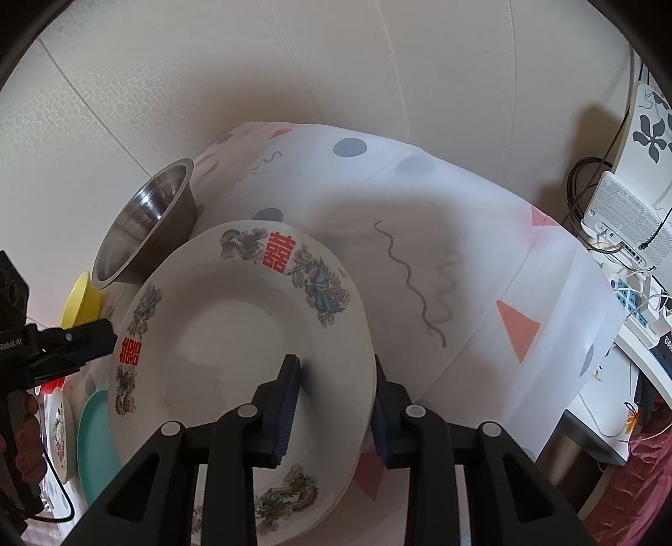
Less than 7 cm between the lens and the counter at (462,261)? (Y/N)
N.
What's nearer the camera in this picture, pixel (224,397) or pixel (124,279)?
Pixel (224,397).
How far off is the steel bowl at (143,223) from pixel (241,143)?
17.6 cm.
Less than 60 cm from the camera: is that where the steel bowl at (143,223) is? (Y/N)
Y.
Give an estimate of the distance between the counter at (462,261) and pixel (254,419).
12.9 cm.
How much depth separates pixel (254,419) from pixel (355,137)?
15.1 cm.
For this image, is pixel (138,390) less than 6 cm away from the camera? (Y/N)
N.
